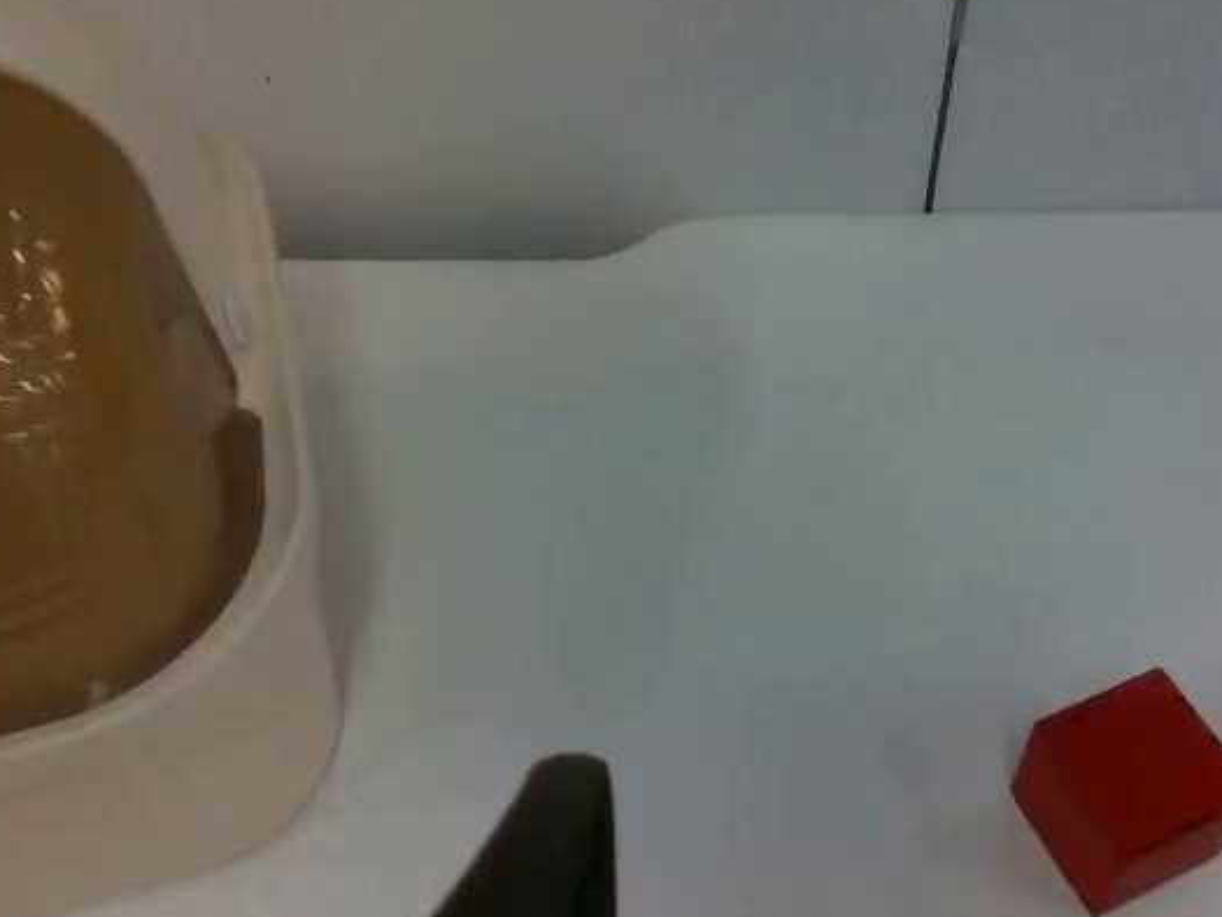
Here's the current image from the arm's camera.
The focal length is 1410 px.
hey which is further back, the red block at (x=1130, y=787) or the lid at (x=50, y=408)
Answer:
red block
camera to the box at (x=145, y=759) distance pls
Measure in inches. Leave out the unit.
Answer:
15.6
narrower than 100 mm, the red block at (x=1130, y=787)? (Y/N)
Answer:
Y.
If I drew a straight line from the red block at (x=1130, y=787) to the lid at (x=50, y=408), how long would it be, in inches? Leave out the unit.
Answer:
12.8
